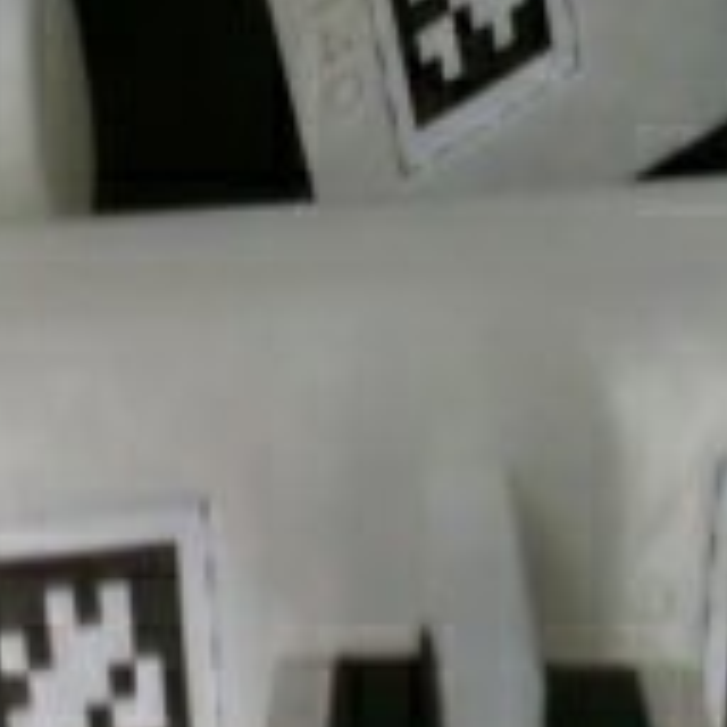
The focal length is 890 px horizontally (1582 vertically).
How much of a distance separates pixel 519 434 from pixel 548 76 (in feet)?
0.166

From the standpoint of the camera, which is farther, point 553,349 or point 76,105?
point 76,105

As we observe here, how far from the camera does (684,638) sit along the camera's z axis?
8.4cm

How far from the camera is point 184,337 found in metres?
0.076

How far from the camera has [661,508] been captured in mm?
81

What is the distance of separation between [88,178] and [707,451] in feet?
0.240

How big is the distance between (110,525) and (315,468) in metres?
0.018

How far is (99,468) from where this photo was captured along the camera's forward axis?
3.10 inches

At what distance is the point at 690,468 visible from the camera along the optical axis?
3.13 inches

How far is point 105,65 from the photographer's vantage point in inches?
5.15

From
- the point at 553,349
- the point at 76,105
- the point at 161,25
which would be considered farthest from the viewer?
the point at 161,25

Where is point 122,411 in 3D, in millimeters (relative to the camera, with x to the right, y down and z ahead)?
(-20, 2, 77)

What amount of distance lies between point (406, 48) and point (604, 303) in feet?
0.165

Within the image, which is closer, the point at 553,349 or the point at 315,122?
the point at 553,349

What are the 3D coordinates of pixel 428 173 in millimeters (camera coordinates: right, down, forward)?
(9, -15, 123)

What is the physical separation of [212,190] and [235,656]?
6.1 cm

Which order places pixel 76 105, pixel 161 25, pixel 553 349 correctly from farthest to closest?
1. pixel 161 25
2. pixel 76 105
3. pixel 553 349

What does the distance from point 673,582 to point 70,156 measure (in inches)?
2.77

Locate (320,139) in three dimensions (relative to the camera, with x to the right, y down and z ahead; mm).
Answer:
(-6, -17, 122)

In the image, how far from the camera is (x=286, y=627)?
0.083 m

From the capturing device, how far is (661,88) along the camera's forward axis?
4.76 inches

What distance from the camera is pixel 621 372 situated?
0.253 feet

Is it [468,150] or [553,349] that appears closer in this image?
[553,349]
